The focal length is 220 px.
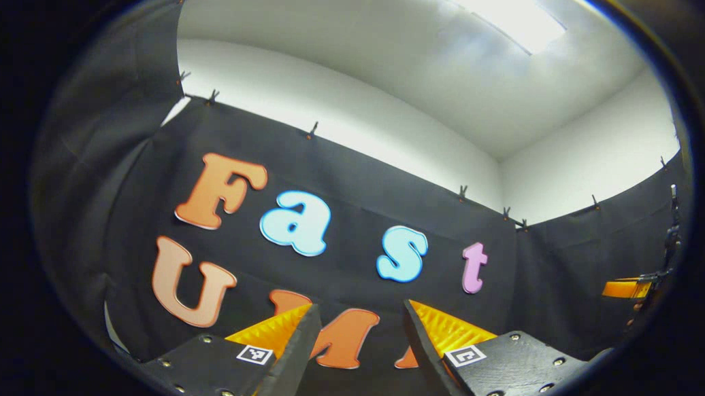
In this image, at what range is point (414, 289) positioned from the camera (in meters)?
0.593

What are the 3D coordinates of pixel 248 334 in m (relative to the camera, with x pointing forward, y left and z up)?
(0.085, 0.057, -0.084)

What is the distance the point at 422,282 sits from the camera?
1.988 ft

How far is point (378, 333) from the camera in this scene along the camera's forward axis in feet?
1.722

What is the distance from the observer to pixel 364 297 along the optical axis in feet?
1.805

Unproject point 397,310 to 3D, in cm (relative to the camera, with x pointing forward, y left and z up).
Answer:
(55.4, -12.8, -38.0)

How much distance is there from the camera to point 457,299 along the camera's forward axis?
620mm

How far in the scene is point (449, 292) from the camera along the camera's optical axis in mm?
620

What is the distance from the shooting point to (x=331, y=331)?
1.599ft

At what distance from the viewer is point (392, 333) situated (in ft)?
1.743

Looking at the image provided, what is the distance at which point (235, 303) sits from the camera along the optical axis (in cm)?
45.3

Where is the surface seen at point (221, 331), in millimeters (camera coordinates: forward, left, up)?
(411, 367, -420)
